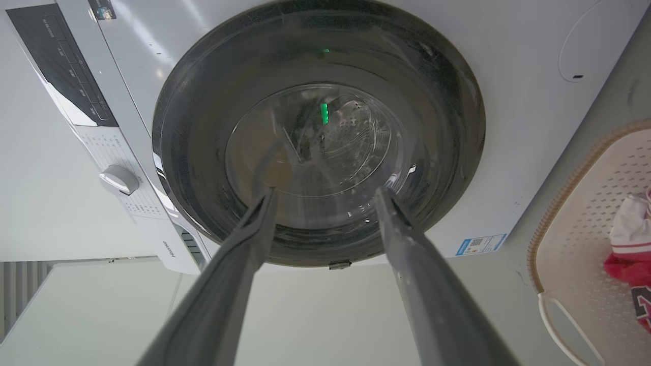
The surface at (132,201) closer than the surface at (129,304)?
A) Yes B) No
A
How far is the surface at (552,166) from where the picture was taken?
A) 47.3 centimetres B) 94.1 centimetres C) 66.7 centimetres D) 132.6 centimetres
A
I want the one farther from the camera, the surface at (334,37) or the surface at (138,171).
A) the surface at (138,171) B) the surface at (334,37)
A
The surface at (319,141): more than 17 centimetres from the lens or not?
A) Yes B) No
A
